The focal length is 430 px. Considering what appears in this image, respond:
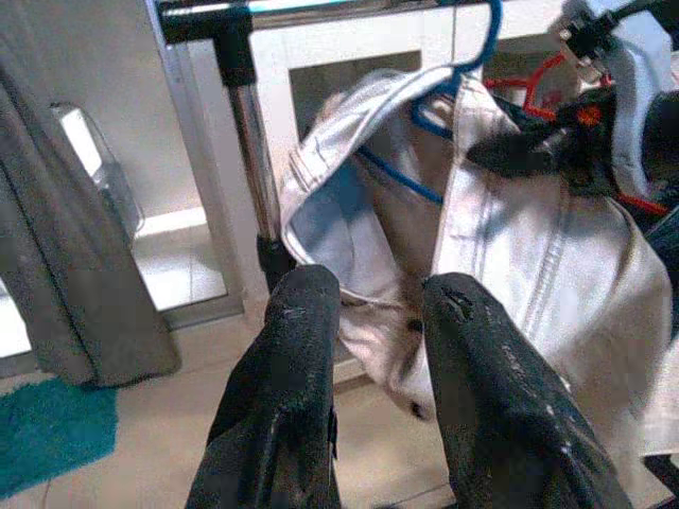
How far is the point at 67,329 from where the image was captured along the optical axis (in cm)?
95.8

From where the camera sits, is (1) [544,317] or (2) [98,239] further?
(2) [98,239]

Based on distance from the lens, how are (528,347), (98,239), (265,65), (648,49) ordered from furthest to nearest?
(98,239) → (265,65) → (648,49) → (528,347)

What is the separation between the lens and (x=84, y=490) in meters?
0.897

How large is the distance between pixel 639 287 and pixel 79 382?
114.5 centimetres

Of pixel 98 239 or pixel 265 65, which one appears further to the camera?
pixel 98 239

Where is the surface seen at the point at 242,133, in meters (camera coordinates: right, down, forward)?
(-0.070, -0.084, 0.297)

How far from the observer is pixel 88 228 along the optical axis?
872 mm

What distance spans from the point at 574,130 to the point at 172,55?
930mm

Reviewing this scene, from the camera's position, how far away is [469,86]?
290 millimetres

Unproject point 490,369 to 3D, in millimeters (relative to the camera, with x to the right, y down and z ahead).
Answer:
(22, 17, 64)

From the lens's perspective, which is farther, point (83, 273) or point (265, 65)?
point (83, 273)

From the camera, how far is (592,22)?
226 millimetres

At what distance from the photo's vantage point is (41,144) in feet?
2.620

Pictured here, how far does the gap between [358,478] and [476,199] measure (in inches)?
30.46

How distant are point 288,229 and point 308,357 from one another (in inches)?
10.10

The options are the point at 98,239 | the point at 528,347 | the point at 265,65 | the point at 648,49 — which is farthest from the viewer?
the point at 98,239

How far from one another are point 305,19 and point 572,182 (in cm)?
20.4

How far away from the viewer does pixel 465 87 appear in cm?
29.1

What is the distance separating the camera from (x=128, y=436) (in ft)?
3.254

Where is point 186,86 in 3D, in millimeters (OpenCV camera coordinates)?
(-352, -378, 960)

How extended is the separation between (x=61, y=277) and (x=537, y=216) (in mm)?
956

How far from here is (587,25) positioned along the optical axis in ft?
0.749
